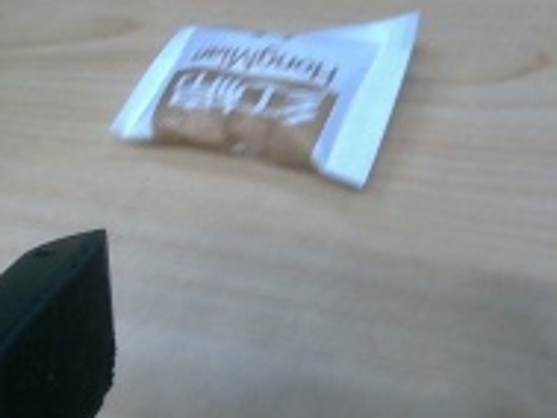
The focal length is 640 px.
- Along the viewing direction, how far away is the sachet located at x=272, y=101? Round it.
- 0.15 meters
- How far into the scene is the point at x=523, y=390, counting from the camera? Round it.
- 0.11 meters
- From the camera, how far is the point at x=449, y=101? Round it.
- 0.16 meters
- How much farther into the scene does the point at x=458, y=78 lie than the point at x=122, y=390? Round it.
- 0.04 meters
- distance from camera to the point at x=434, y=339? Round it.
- 0.12 meters
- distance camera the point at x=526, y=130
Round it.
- 0.15 meters
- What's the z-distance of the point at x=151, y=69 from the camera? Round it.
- 0.17 meters
